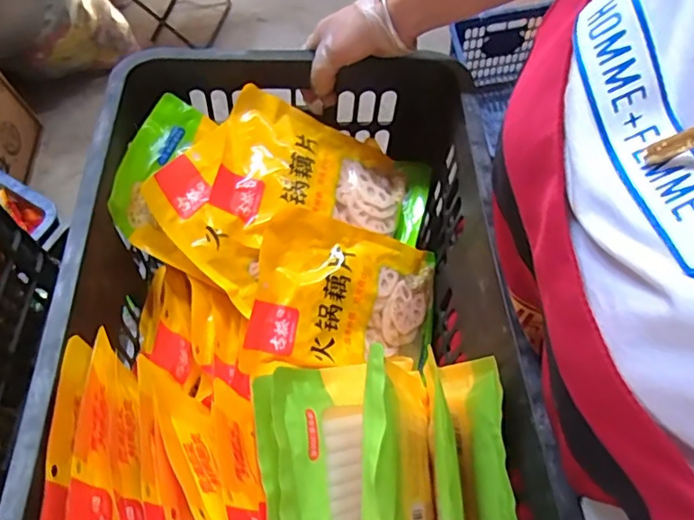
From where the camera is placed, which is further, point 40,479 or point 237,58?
point 237,58

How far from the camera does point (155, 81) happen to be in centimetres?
50.7

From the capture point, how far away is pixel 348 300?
492 mm

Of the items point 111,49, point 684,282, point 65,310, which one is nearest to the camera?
point 684,282

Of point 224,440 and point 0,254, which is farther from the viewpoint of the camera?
point 0,254

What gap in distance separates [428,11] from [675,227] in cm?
33.8

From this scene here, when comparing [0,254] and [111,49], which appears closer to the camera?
[0,254]

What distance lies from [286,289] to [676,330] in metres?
0.331

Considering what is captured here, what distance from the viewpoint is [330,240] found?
49.5 centimetres

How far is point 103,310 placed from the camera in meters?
0.439

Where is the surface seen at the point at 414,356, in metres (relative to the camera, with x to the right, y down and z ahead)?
(0.063, 0.093, 0.527)

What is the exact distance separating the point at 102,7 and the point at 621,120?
2147 millimetres

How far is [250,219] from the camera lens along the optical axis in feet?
1.563

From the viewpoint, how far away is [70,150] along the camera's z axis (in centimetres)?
187.3

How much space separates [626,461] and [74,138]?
81.43 inches

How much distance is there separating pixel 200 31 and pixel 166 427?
79.03 inches

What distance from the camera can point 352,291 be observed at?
1.615 feet

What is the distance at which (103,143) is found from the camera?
44.9 cm

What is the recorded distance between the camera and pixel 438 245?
1.841 feet

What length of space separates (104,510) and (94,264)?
0.604ft

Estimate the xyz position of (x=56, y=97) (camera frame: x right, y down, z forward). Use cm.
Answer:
(-104.5, -58.4, 188.2)

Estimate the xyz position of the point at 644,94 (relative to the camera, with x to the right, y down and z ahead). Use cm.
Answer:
(10.7, -6.0, 20.5)

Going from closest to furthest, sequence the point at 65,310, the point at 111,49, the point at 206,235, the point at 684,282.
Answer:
1. the point at 684,282
2. the point at 65,310
3. the point at 206,235
4. the point at 111,49
